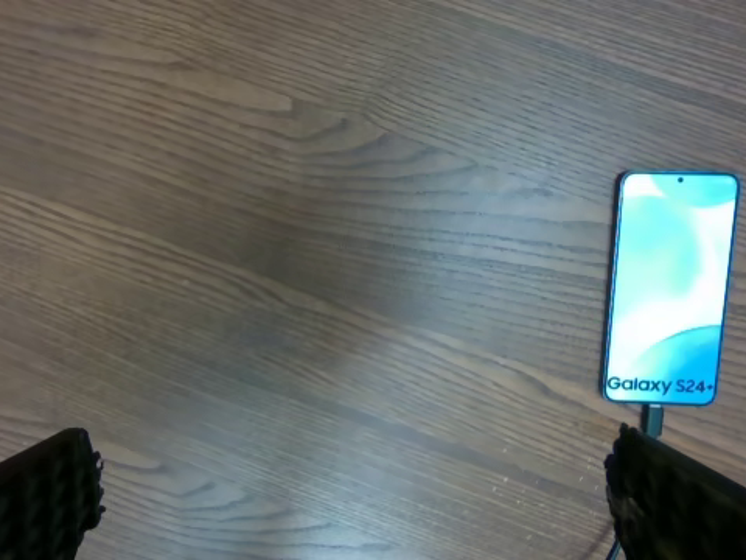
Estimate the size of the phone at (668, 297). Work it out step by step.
Real size ≈ 15.7 cm
Opposite edges: (658, 403), (680, 171)
Apparent size = √((680 - 658)² + (403 - 171)²) = 233 px
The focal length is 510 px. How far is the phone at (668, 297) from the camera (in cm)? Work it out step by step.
Depth = focal length × real size / apparent size = 510 × 15.7 / 233 = 34.4 cm
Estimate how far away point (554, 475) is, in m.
0.364
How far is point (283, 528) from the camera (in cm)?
38.2
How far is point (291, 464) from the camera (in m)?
0.375
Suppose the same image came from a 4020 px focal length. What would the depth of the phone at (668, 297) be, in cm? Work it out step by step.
Depth = focal length × real size / apparent size = 4020 × 15.7 / 233 = 270.9 cm
